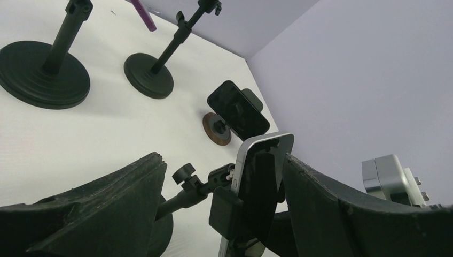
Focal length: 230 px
[INFO] the black base plate at (153, 84) horizontal offset from tool tip: 15.7 centimetres left.
[INFO] the purple phone horizontal offset from tool tip: 9.4 centimetres left.
[INFO] the phone stand at (44, 77) horizontal offset from tool tip: 26.1 centimetres left.
